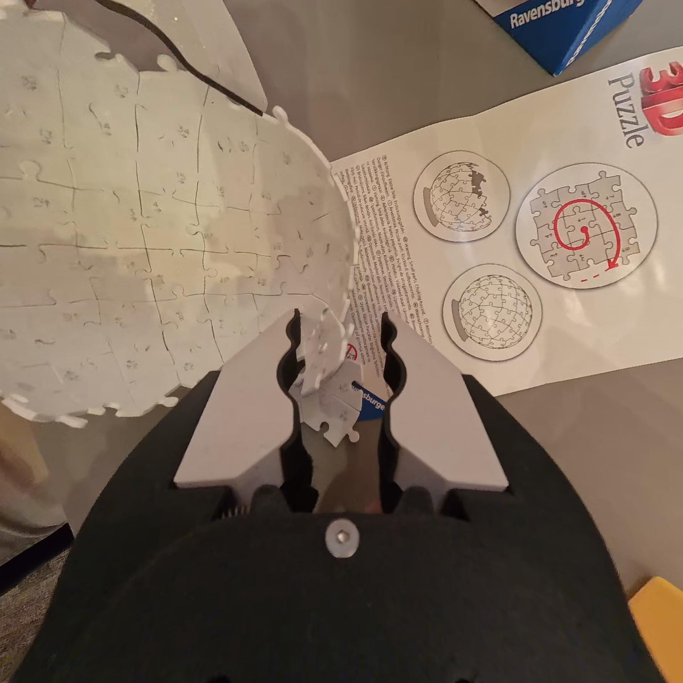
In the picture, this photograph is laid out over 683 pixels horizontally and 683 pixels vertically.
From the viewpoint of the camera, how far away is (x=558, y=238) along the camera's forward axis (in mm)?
147

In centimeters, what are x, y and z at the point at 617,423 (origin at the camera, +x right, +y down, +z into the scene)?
(13.5, 4.0, 14.0)

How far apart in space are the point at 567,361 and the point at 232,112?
184 millimetres

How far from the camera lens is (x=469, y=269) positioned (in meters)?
0.152

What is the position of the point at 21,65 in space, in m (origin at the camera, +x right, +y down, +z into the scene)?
(-0.091, -0.078, 0.081)

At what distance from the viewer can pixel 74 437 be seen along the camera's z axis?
0.183 metres

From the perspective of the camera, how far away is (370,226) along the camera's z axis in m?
0.162

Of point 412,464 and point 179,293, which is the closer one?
point 412,464

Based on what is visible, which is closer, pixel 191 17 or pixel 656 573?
pixel 191 17

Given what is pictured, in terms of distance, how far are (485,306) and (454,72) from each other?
0.430 ft

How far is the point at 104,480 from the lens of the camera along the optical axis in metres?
0.179

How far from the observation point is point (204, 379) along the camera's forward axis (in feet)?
0.292

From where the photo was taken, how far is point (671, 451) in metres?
0.136

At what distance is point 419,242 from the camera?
0.157m

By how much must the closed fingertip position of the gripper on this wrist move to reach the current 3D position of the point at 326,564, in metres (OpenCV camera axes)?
(-0.003, 0.051, -0.106)

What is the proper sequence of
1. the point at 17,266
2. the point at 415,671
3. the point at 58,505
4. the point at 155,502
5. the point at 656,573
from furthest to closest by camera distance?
the point at 58,505 → the point at 656,573 → the point at 17,266 → the point at 155,502 → the point at 415,671

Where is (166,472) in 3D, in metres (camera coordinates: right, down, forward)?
(-0.039, 0.029, 0.063)

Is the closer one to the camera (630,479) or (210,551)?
(210,551)

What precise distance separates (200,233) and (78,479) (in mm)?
175

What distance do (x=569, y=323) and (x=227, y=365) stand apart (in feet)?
0.531

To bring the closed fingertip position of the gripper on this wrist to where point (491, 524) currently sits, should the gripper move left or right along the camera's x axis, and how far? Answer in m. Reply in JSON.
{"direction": "right", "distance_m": 0.028}

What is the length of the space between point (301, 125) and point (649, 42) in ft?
0.595

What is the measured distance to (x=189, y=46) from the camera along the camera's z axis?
75 millimetres

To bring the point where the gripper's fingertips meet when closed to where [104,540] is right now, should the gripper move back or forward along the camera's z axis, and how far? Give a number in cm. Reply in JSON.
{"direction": "back", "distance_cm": 10.0}

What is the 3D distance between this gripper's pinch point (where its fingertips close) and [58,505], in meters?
0.314

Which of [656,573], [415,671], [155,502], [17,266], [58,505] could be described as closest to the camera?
[415,671]

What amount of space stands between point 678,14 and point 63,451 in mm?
420
